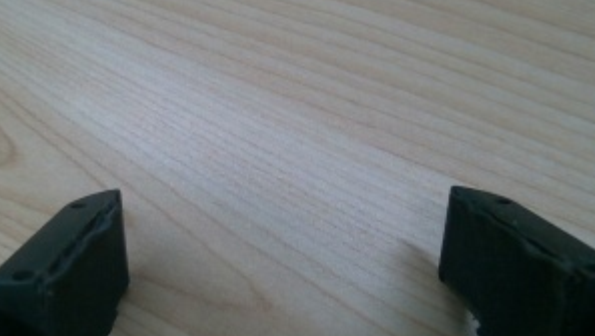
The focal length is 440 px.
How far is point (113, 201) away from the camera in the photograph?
0.081m

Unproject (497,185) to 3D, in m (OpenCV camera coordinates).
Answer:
(0.055, 0.005, 0.126)

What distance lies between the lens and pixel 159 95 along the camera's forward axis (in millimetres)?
129

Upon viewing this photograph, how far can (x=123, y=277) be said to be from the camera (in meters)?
0.093

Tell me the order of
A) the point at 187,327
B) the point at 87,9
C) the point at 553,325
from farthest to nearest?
1. the point at 87,9
2. the point at 187,327
3. the point at 553,325

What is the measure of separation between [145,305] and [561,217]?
11.0 cm

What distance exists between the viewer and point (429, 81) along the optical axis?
0.143 m

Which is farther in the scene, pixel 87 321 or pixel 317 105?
pixel 317 105

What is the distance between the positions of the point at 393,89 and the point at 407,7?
38 mm

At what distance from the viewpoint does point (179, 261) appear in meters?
0.105

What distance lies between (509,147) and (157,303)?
0.107 m

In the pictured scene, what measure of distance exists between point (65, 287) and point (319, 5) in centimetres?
12.9

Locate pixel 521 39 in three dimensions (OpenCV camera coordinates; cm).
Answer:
(7.4, -4.3, 15.6)

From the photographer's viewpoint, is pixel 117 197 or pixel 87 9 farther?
pixel 87 9

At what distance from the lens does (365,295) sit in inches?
4.22

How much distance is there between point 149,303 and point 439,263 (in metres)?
0.071

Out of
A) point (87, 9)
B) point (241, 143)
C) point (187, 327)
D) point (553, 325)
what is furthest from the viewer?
point (87, 9)

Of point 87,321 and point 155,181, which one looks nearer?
point 87,321

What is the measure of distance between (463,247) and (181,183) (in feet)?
0.230

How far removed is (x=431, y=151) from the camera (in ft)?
0.427

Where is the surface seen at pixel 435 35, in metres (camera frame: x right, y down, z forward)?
(0.046, -0.045, 0.154)

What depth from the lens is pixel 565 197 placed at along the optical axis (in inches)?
4.99

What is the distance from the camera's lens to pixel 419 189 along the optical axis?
0.405ft
